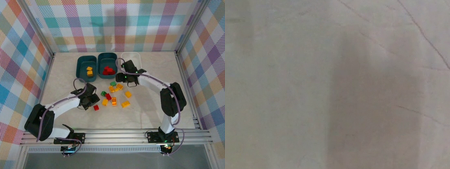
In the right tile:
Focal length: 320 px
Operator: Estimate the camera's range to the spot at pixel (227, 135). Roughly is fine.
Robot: About 11 cm.
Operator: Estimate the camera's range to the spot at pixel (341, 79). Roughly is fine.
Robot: About 11 cm.
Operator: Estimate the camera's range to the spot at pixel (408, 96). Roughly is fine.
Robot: About 11 cm.
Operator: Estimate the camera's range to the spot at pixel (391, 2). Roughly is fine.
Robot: About 10 cm.
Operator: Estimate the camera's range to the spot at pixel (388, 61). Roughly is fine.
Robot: About 11 cm.
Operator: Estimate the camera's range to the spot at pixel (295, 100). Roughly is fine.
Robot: About 11 cm.
